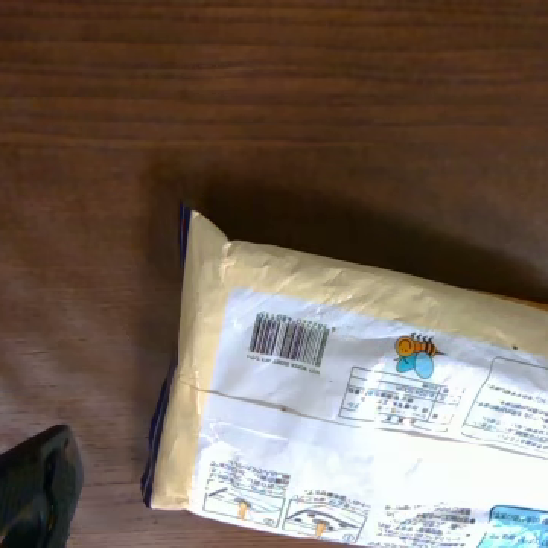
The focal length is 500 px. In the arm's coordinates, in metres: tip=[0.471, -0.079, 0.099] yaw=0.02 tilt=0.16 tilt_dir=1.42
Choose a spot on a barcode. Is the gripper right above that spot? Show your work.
Barcode: at (294, 338)
Where the gripper would land: (319, 313)
Offset right in the picture ≈ -0.008 m
Offset up in the picture ≈ -0.009 m
Picture right, in the arm's axes = (cos(yaw), sin(yaw)) = (cos(0.02), sin(0.02)) = (1.000, 0.020)
Picture up, in the arm's axes = (-sin(yaw), cos(yaw)) = (-0.020, 1.000)
Move = offset right × picture right + offset up × picture up = -0.008 × (1.000, 0.020) + (-0.009) × (-0.020, 1.000) = (-0.008, -0.009) m
Target = tip + move = (0.471, -0.079) + (-0.008, -0.009) = (0.463, -0.088) m
Length of the move = √((-0.008)² + (-0.009)²) = 0.012 m
Lined up (within 0.02 m)? 0.012 < 0.02, so yes
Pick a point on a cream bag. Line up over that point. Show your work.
Cream bag: at (478, 328)
Where the gripper would land: (319, 313)
Offset right in the picture ≈ 0.055 m
Offset up in the picture ≈ -0.005 m
Picture right, in the arm's axes = (cos(yaw), sin(yaw)) = (cos(0.02), sin(0.02)) = (1.000, 0.020)
Picture up, in the arm's axes = (-sin(yaw), cos(yaw)) = (-0.020, 1.000)
Move = offset right × picture right + offset up × picture up = 0.055 × (1.000, 0.020) + (-0.005) × (-0.020, 1.000) = (0.055, -0.004) m
Target = tip + move = (0.471, -0.079) + (0.055, -0.004) = (0.526, -0.083) m
Length of the move = √(0.055² + (-0.004)²) = 0.055 m
Lined up before moving (within 0.02 m)? 0.055 ≥ 0.02, so no
